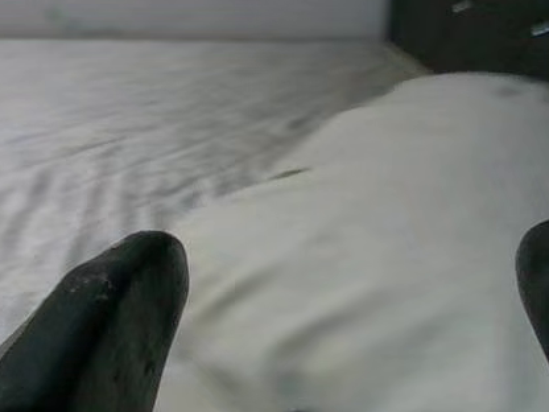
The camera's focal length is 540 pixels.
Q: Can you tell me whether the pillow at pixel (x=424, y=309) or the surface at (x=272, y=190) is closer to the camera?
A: the pillow at pixel (x=424, y=309)
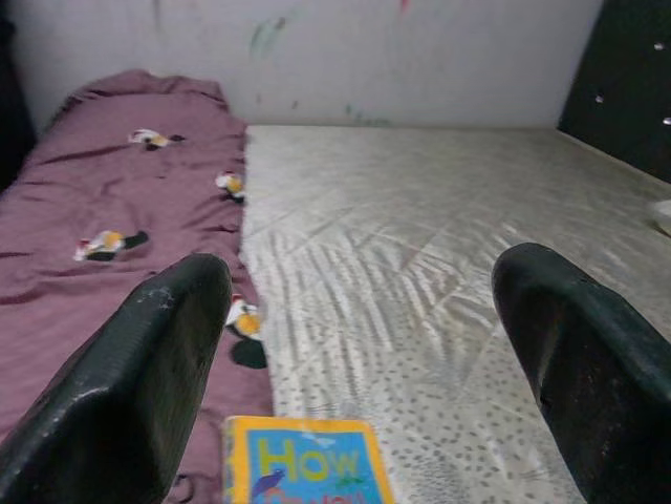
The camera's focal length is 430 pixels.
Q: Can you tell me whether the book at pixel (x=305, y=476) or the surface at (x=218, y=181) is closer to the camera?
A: the book at pixel (x=305, y=476)
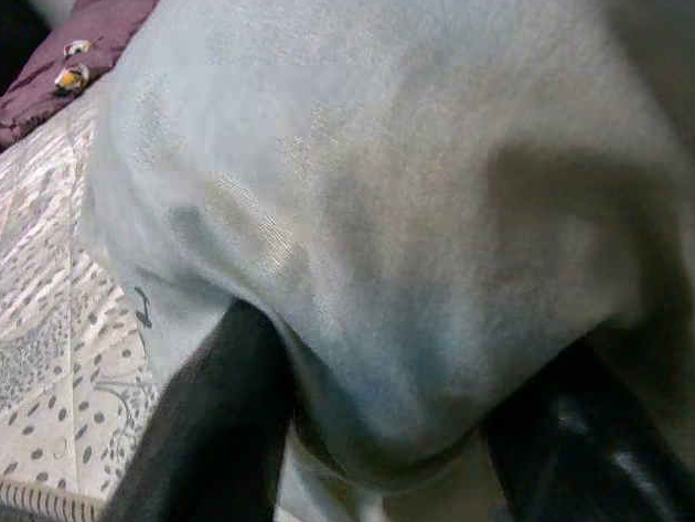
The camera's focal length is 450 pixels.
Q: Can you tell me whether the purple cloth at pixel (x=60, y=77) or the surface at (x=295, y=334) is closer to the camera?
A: the surface at (x=295, y=334)
